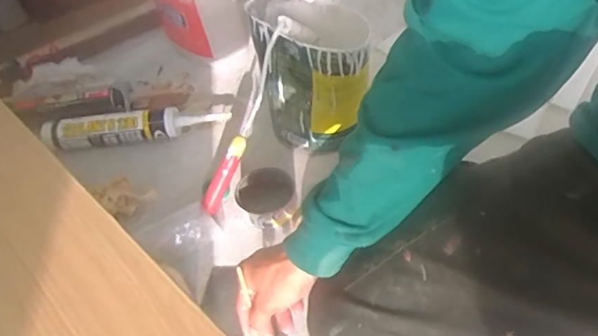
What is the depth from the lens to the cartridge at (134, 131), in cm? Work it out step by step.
Edges: (41, 138), (231, 114)
Actual size across the line of sight ≈ 31.9 cm
Apparent size = √((231 − 41)² + (138 − 114)²) = 192 px
Focal length ≈ 520 px
Depth = focal length × actual size ÷ apparent size = 520 × 31.9 ÷ 192 = 86.4 cm
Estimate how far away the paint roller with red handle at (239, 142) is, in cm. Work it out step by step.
Edges: (289, 18), (207, 212)
Actual size across the line of sight ≈ 30.0 cm
Apparent size = √((289 − 207)² + (212 − 18)²) = 211 px
Depth = focal length × actual size ÷ apparent size = 520 × 30.0 ÷ 211 = 73.9 cm
